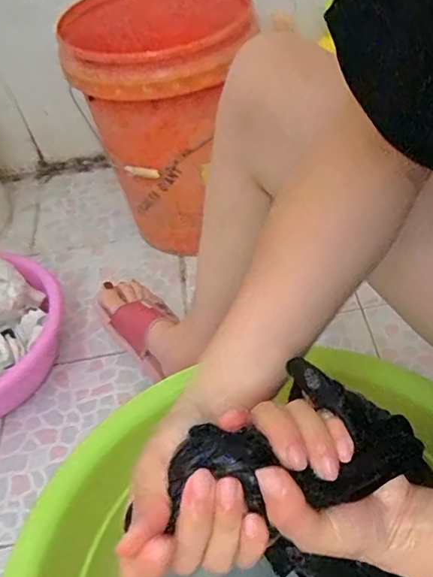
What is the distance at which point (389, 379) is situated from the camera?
534mm

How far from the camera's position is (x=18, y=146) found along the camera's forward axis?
4.057ft

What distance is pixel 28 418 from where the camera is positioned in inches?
32.22

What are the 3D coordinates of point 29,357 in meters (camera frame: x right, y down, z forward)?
(-0.262, 0.107, 0.794)

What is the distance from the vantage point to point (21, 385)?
795 millimetres

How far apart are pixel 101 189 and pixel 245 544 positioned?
107.1 centimetres

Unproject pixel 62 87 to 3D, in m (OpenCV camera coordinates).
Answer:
(-0.308, -0.406, 1.235)

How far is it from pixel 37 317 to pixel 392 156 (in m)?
0.657

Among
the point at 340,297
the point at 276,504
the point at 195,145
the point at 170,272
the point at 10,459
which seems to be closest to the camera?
the point at 276,504

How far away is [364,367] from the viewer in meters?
0.535

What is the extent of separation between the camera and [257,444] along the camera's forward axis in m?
0.276

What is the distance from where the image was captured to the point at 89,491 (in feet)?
1.724

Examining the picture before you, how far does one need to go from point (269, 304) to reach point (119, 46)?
30.32 inches

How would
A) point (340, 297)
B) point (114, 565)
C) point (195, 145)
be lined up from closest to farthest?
point (340, 297) < point (114, 565) < point (195, 145)

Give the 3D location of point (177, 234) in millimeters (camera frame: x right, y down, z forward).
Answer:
(-66, -93, 1035)

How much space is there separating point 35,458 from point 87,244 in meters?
0.480

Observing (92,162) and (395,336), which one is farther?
(92,162)

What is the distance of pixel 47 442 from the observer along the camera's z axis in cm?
78.9

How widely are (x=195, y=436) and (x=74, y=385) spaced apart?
1.980ft

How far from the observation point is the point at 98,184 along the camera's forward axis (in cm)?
125.9

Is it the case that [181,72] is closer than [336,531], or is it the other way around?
[336,531]

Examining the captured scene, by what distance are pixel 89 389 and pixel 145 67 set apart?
47.5 cm

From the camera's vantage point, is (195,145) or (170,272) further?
(170,272)
